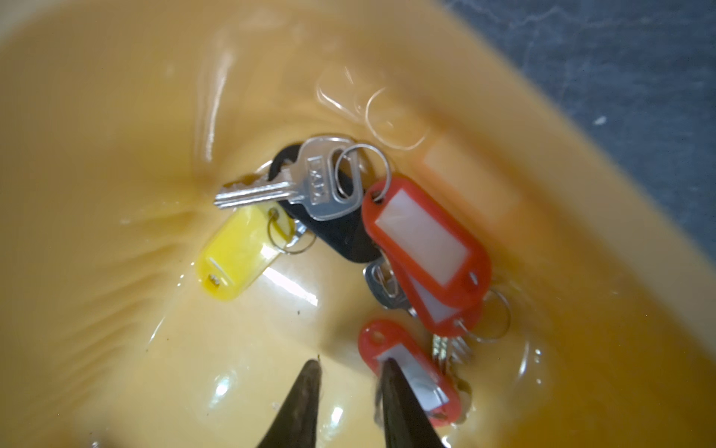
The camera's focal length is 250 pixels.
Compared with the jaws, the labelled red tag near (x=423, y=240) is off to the right.
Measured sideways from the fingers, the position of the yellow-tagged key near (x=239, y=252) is 4 centimetres to the left.
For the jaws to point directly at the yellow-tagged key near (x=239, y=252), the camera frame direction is up.
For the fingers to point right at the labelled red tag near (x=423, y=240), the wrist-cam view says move up.
